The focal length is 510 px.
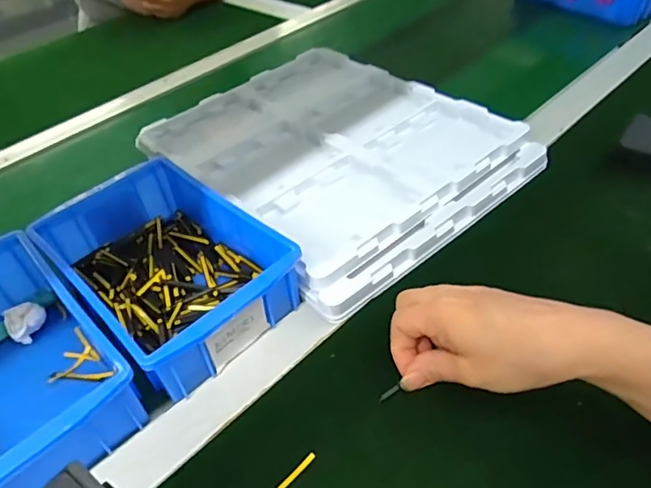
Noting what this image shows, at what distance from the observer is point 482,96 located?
127.4 centimetres

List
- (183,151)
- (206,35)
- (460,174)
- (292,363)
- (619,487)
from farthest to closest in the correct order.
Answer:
(206,35), (183,151), (460,174), (292,363), (619,487)

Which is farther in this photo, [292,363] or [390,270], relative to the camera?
[390,270]

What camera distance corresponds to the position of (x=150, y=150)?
56.1cm

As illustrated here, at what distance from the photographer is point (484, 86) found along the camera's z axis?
4.118ft

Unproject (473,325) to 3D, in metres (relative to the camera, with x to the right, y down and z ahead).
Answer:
(0.087, 0.048, 0.304)

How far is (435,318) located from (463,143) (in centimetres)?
26.5

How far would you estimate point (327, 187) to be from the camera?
0.488 metres

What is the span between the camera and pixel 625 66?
0.724 meters

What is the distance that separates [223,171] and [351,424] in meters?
0.289

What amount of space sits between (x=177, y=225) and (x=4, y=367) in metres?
0.183

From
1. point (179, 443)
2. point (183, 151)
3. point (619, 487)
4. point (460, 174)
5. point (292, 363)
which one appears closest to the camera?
point (619, 487)

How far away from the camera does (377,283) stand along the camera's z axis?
1.342 feet

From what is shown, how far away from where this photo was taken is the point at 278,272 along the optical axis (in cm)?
36.2

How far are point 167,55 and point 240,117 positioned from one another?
0.295 m

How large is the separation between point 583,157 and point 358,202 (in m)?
0.234

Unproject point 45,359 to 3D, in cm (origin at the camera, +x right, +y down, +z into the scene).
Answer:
(-21.8, 9.0, 39.9)

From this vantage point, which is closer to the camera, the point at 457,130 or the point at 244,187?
the point at 244,187

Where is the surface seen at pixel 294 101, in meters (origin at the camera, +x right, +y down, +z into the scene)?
(-0.037, -0.172, 0.621)

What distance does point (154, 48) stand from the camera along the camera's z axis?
32.77 inches

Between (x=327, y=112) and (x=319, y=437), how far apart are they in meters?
0.381

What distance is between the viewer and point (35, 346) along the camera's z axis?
408 millimetres
